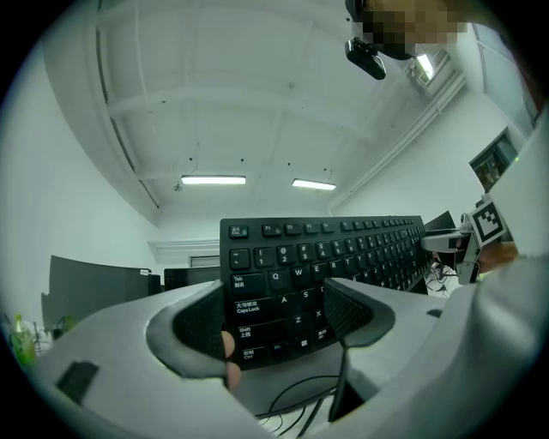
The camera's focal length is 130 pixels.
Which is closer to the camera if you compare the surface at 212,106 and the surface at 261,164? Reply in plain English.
The surface at 212,106 is nearer the lens.
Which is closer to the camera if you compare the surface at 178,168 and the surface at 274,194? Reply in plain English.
The surface at 178,168 is nearer the lens.
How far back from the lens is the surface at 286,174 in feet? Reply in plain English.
10.3 feet.
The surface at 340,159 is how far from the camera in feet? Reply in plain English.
9.9 feet, roughly.
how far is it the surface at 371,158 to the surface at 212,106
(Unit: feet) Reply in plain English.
The distance is about 13.2 feet.
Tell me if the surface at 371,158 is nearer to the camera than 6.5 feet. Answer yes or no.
no
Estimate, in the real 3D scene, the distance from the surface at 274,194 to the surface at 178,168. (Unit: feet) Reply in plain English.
It comes to 8.3 feet.
